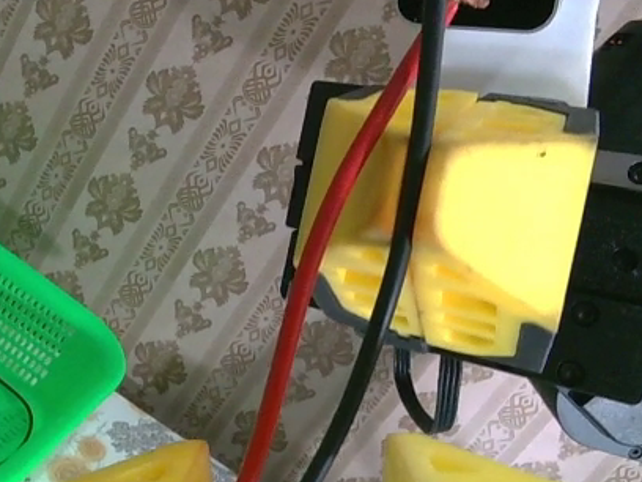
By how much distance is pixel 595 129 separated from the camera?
11.2 cm

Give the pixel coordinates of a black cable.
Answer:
(384, 289)

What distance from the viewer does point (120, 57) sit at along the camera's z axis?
2.067 ft

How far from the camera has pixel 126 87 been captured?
636 millimetres

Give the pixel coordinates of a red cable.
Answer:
[313, 273]

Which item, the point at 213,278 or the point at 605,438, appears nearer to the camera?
the point at 605,438

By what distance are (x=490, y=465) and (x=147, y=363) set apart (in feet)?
2.21

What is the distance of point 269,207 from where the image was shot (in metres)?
0.65

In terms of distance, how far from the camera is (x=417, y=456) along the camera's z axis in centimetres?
8.3

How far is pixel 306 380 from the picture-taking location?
2.258 feet

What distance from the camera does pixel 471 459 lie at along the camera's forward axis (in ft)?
0.27

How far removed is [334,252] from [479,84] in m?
0.09

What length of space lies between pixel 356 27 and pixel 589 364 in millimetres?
511

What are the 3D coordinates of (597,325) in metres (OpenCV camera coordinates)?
(0.067, 0.020, 0.151)

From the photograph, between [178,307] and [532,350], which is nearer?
[532,350]

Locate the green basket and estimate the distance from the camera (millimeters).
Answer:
[13, 336], 559 millimeters

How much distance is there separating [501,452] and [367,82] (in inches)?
16.75

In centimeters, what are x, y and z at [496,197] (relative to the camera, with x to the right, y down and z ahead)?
(2.7, -0.7, 9.5)

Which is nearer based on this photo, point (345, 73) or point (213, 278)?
point (345, 73)

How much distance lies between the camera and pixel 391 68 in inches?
23.85
